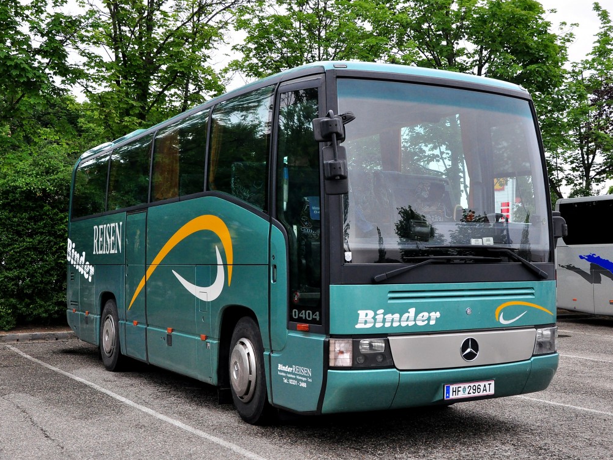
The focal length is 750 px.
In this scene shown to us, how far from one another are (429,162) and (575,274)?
44.5 ft

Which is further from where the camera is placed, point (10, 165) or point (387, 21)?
point (387, 21)

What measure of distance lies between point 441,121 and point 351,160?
1.04 m

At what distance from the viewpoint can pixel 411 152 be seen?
6.37 m

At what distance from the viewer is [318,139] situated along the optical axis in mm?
5889

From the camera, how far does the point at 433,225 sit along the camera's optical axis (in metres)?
6.18

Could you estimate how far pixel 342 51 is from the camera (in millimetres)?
20678

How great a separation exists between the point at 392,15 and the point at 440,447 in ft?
55.4

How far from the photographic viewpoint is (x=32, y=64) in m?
14.8

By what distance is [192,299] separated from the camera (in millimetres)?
8382

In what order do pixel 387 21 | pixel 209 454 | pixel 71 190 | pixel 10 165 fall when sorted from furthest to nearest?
1. pixel 387 21
2. pixel 10 165
3. pixel 71 190
4. pixel 209 454

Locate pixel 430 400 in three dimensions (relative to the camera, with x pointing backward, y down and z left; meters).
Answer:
(-6.08, 1.38, -1.00)

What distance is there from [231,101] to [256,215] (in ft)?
5.30

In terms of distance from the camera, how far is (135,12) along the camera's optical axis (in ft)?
67.2

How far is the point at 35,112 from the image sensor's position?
52.8ft

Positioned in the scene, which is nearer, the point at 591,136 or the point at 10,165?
the point at 10,165

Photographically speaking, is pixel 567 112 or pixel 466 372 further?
pixel 567 112

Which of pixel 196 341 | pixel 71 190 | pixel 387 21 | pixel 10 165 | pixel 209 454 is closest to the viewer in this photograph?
pixel 209 454

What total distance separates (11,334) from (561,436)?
11.5 metres

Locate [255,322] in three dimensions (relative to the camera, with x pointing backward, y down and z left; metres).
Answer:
(-7.08, 0.87, 0.48)

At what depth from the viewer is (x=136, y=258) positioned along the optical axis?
33.9ft

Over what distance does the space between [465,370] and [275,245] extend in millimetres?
1931

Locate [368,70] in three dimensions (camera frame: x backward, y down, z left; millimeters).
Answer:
(-6340, -1346, -523)
